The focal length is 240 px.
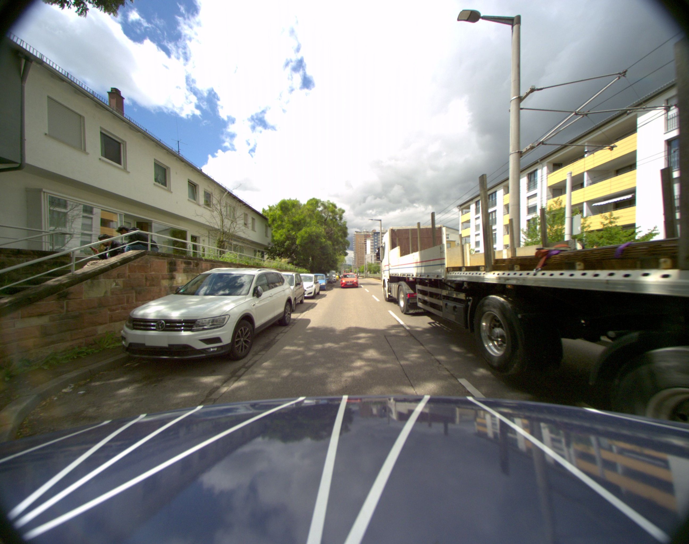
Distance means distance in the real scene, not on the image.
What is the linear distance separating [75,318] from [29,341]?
2.00ft

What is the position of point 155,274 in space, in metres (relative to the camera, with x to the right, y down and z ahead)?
(-4.45, -0.01, 5.66)

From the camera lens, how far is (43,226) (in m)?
7.84

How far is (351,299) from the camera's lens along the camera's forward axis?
47.6ft

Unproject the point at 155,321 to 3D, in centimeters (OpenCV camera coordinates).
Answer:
(-296, 72, 376)

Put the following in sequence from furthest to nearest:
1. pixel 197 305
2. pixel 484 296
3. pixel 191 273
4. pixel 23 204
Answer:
1. pixel 23 204
2. pixel 191 273
3. pixel 197 305
4. pixel 484 296

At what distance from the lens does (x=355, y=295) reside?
1805 cm

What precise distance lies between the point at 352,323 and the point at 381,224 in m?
31.4

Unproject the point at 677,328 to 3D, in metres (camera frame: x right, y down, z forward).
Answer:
(1.89, 0.30, 1.38)

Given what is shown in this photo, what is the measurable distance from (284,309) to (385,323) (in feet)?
11.1

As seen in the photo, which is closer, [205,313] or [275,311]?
[205,313]

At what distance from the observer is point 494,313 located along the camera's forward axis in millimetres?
4162

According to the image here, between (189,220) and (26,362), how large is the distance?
13.0m

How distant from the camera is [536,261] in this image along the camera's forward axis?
5.54m

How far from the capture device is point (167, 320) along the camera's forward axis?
3781mm

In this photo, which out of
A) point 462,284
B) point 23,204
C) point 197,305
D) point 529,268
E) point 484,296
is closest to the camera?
point 484,296

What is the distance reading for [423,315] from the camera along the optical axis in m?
7.56

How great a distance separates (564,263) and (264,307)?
622 centimetres

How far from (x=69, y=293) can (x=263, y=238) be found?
25.1 m

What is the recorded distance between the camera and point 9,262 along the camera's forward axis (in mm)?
4681

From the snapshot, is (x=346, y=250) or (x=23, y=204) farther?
(x=346, y=250)

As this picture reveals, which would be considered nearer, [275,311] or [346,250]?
[275,311]

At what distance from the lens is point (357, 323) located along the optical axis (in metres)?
8.25
